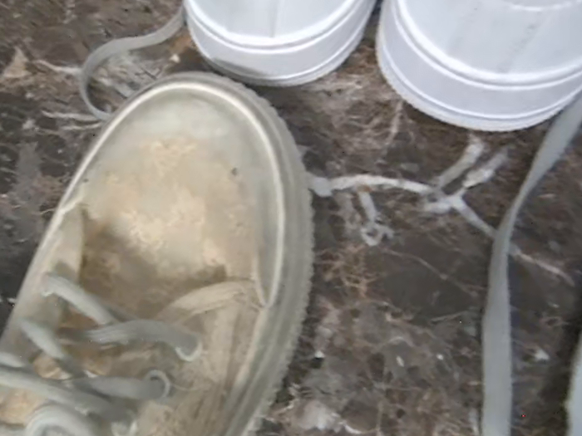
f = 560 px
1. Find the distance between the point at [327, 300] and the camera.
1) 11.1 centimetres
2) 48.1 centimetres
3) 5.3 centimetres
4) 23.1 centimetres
4) 23.1 centimetres
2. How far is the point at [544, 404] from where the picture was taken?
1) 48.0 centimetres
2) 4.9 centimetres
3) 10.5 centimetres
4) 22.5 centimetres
4) 22.5 centimetres
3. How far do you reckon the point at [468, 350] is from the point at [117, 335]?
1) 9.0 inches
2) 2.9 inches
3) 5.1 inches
3) 5.1 inches
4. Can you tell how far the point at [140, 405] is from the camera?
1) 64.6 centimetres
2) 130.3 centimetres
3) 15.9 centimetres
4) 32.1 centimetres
3) 15.9 centimetres
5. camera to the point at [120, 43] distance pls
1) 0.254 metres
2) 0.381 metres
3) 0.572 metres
1) 0.254 metres
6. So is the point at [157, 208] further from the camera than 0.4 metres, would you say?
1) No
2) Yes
1) No
